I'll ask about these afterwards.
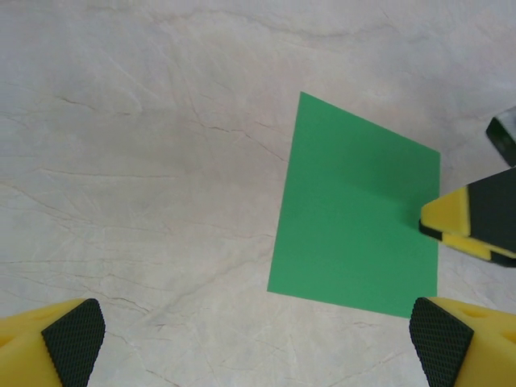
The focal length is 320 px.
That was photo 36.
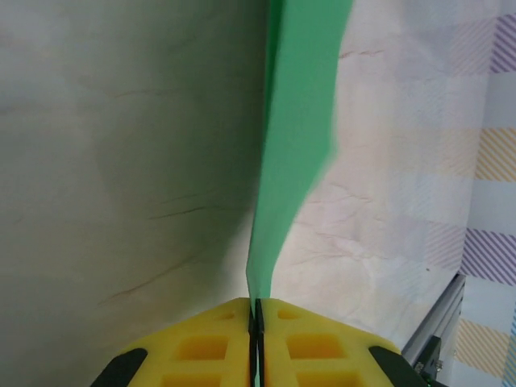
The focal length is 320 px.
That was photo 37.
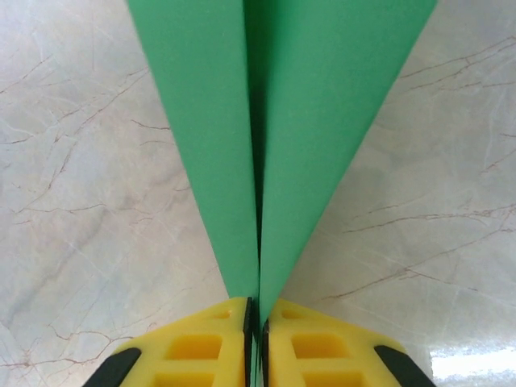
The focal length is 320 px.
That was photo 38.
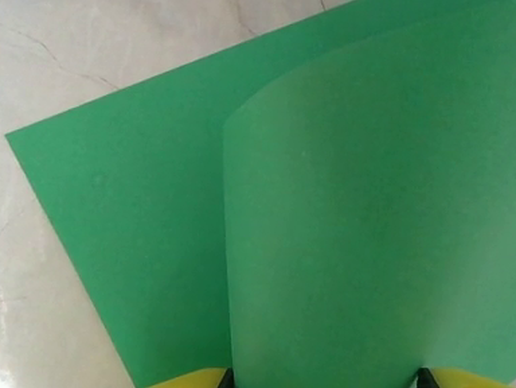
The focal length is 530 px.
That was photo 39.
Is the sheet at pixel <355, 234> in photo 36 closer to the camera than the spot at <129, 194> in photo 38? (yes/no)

No

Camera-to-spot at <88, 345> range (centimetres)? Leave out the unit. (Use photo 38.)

11.8

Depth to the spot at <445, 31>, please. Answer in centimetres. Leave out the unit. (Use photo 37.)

26.6

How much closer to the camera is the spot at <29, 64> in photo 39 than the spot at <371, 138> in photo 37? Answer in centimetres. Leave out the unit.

8.4

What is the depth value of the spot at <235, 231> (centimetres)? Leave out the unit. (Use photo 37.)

11.0

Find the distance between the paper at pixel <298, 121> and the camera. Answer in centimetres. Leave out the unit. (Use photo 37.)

12.7

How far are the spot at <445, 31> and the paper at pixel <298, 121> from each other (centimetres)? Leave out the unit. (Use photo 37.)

22.8

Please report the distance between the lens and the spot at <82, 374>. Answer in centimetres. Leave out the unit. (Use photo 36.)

8.4

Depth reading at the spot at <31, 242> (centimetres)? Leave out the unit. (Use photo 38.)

12.6

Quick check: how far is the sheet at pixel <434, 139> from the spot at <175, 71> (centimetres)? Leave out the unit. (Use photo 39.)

5.5

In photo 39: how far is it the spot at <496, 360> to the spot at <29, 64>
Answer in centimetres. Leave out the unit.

11.8

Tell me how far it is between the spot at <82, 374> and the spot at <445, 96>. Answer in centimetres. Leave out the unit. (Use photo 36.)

45.3

